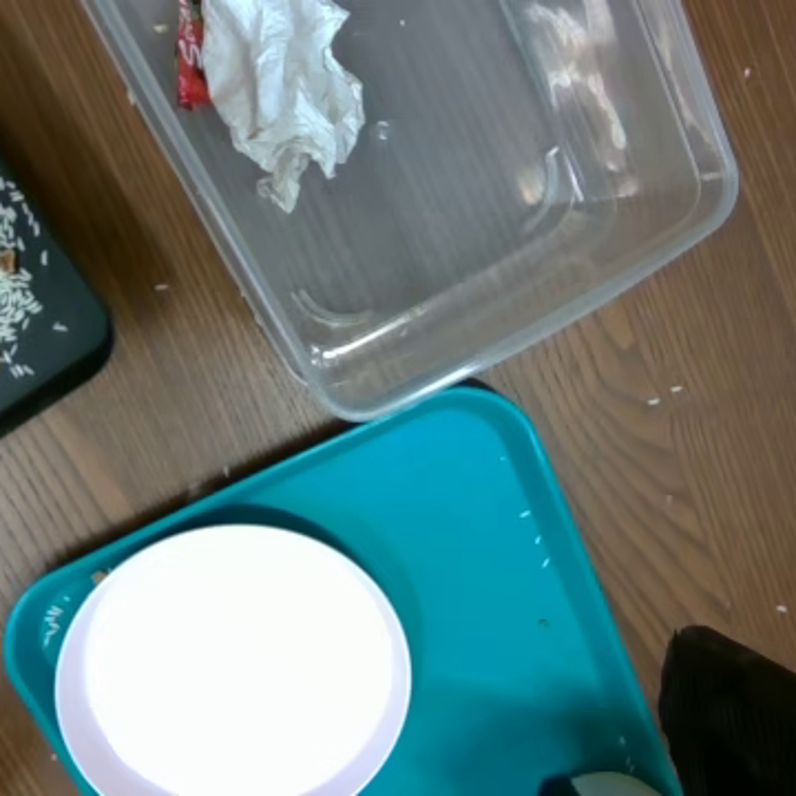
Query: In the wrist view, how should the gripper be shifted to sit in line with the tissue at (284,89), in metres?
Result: 0.016 m to the left, 0.057 m up
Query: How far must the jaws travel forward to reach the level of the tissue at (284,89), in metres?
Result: approx. 0.254 m
